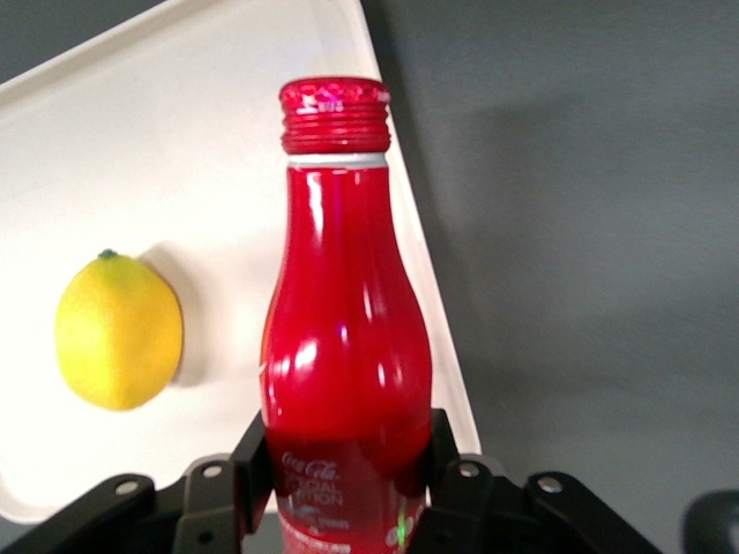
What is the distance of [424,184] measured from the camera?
0.196 metres

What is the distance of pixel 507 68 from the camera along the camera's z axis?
0.176 metres

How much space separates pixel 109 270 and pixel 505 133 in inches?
7.42

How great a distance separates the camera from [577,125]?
0.575 ft

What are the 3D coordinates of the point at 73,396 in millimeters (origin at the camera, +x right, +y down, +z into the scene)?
(-191, 75, 279)

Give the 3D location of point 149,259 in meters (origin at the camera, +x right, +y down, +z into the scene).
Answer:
(-0.121, -0.010, 0.237)

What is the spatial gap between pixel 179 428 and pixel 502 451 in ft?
0.607

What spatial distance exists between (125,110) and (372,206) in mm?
182

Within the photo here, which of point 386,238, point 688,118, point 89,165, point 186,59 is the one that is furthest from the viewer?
point 89,165

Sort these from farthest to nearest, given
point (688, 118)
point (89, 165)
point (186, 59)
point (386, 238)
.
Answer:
point (89, 165), point (186, 59), point (688, 118), point (386, 238)

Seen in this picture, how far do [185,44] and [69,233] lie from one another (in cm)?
12.5

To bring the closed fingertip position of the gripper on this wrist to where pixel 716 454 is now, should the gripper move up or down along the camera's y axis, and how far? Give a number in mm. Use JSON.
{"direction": "down", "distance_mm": 25}

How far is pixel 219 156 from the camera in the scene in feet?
0.699

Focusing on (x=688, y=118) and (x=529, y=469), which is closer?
(x=688, y=118)

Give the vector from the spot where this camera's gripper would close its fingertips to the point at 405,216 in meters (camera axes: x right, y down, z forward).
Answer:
(0.024, -0.081, 0.044)

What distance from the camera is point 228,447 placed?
0.258 meters

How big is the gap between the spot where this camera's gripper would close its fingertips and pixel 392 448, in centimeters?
4.8

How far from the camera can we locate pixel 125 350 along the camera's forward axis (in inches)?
8.05

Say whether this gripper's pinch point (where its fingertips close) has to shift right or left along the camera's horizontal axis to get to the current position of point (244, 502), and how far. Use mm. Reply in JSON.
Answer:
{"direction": "left", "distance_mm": 23}

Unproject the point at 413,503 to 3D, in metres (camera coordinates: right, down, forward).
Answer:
(0.011, 0.062, 0.122)

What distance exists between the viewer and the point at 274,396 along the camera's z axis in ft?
0.368

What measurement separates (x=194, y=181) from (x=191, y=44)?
6.2cm

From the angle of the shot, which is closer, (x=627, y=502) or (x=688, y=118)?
(x=688, y=118)

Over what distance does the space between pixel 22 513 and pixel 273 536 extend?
0.661 ft

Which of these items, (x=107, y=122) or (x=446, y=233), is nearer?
(x=446, y=233)

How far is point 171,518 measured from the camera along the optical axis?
0.096 meters

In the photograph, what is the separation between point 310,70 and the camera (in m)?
0.193
